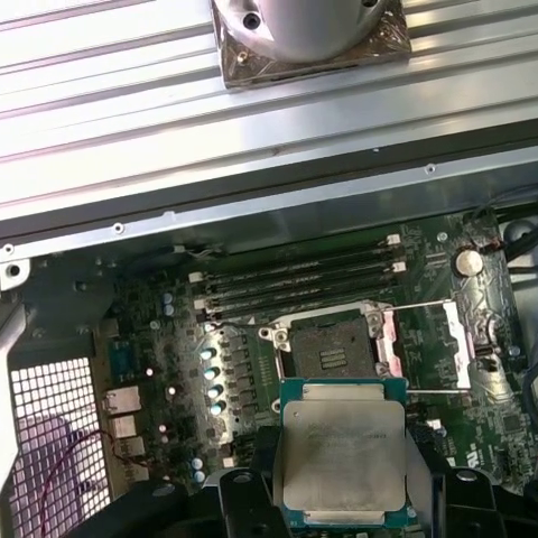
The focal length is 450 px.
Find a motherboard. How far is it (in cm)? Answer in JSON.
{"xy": [178, 395], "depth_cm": 33.3}
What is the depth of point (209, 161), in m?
0.369
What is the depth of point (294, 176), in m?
0.192
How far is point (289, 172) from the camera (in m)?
0.193
